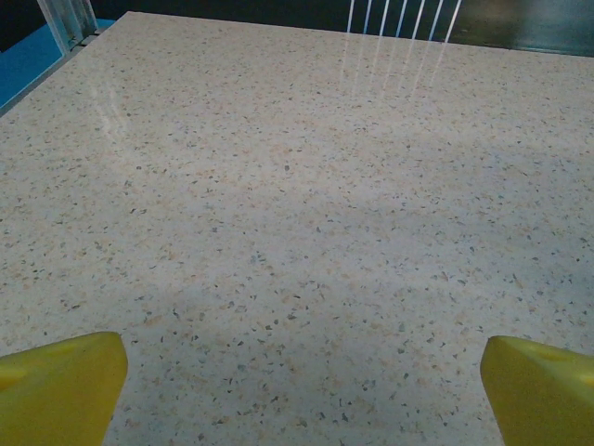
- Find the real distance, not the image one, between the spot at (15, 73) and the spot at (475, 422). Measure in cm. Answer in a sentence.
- It's about 46.7 centimeters.
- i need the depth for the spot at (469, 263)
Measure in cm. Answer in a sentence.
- It's about 20.2 centimeters away.
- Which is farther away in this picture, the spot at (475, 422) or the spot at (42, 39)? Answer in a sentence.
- The farther one is the spot at (42, 39).
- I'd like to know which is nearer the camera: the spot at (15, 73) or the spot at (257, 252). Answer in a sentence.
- The spot at (257, 252) is closest.
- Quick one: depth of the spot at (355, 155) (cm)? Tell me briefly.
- About 26.1 centimeters.
